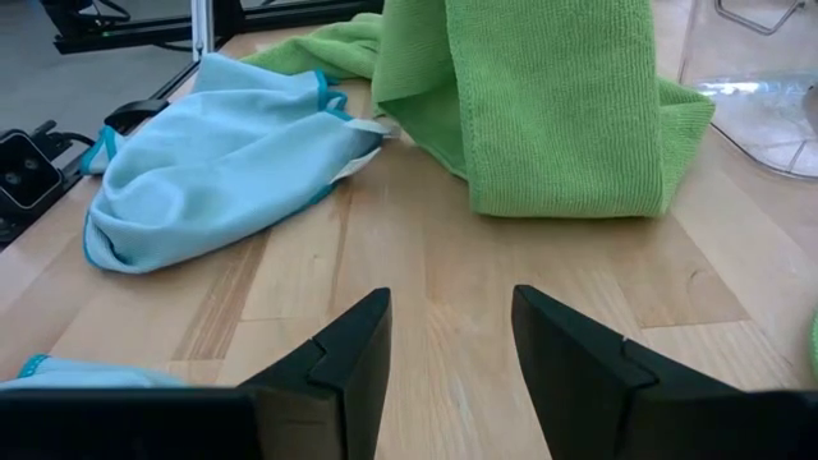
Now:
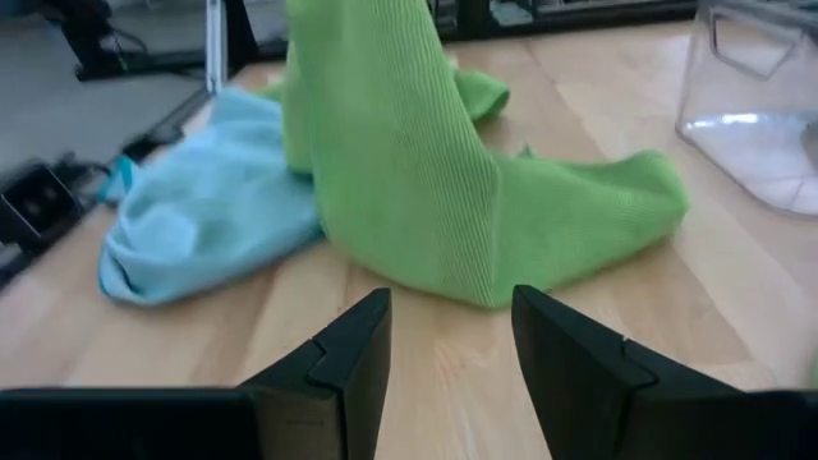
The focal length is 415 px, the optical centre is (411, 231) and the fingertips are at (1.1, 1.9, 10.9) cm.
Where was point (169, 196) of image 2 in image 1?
[153, 165]
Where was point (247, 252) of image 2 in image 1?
[236, 219]
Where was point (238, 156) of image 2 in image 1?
[227, 123]
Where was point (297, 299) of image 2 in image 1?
[288, 266]
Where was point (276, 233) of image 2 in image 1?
[267, 200]
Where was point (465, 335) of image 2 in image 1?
[459, 300]
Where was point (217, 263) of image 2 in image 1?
[206, 231]
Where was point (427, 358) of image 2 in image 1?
[418, 321]
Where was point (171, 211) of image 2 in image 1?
[157, 180]
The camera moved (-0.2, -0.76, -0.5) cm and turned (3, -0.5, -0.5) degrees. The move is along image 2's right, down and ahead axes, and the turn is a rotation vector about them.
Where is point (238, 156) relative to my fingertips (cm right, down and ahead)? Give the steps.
Same point in image 1: (227, 123)
Lens distortion: small, but there's too little parallax to triangulate reliably
Estimated depth ≈ 32.2 cm
Right of the camera = (x − centre x) × depth / focal length = (238 − 411) × 32.2 / 415 = -13.4 cm
Down from the camera = (y − centre y) × depth / focal length = (156 − 231) × 32.2 / 415 = -5.8 cm
Offset = (right, down, depth) − fingertips = (-13.4, -5.8, 32.2) − (1.1, 1.9, 10.9) = (-14.5, -7.7, 21.3) cm
Would the fingertips close on that exact spot? no
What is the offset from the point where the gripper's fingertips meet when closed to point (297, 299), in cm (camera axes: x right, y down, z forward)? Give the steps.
Same point in image 1: (288, 266)
Lens distortion: small, but there's too little parallax to triangulate reliably
Estimated depth ≈ 23.8 cm
Right of the camera = (x − centre x) × depth / focal length = (297 − 411) × 23.8 / 415 = -6.5 cm
Down from the camera = (y − centre y) × depth / focal length = (299 − 231) × 23.8 / 415 = 3.9 cm
Offset = (right, down, depth) − fingertips = (-6.5, 3.9, 23.8) − (1.1, 1.9, 10.9) = (-7.6, 2.0, 12.9) cm
Would the fingertips close on that exact spot? no
